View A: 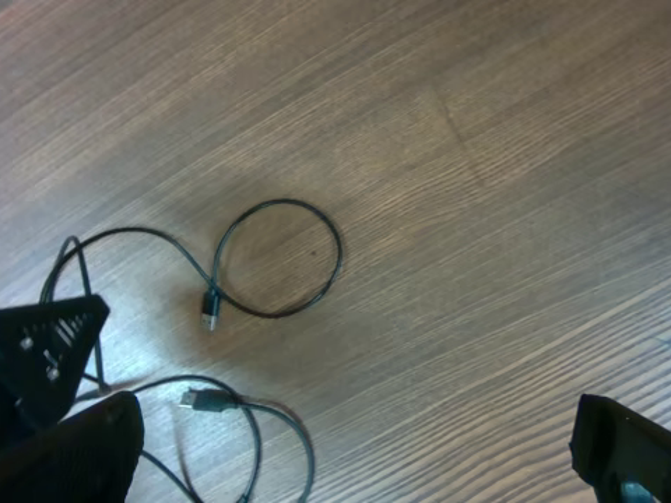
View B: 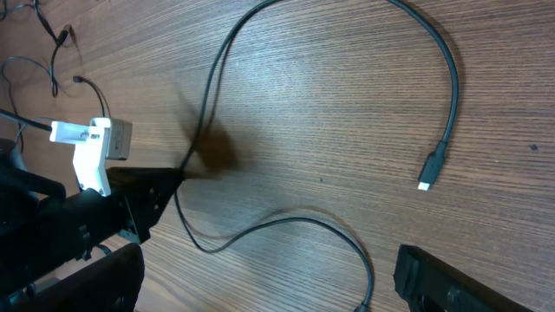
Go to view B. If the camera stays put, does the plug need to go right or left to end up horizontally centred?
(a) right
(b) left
(b) left
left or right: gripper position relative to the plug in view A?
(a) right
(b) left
(a) right
